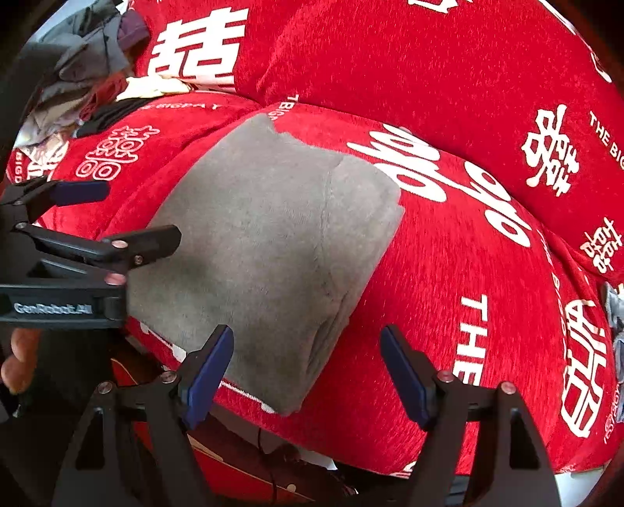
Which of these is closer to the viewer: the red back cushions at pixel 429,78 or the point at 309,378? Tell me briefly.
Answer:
The point at 309,378 is closer to the camera.
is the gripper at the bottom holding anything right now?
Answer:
no, its jaws are open and not gripping anything.
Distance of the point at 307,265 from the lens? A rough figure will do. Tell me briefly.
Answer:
It's 172 mm away.
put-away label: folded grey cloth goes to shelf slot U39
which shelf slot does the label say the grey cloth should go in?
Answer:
it should go in shelf slot U39.
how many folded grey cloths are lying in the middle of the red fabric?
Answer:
just one
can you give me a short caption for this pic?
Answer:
folded grey cloth on a red patterned couch between robot grippers
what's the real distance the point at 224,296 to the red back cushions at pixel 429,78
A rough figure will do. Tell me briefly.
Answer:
Approximately 462 mm.
